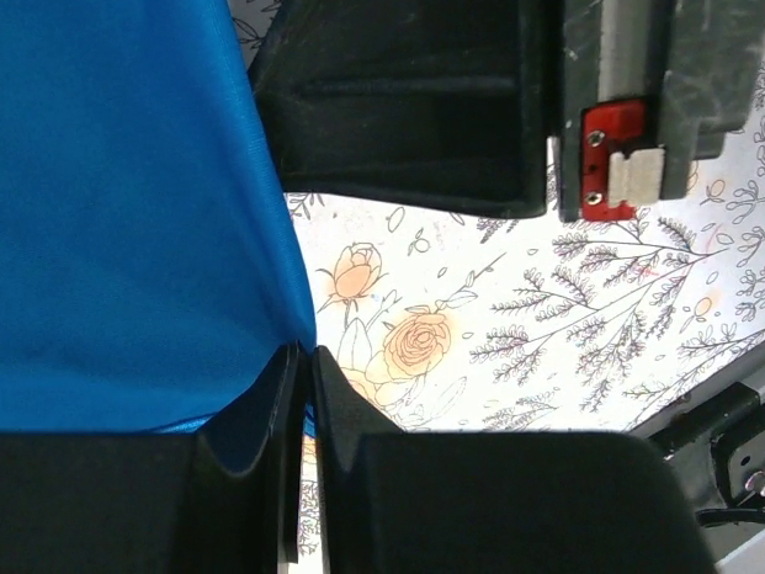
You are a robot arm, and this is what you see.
The distance separating the cloth seen at column 47, row 278 from the fingertips is 0.071 metres.
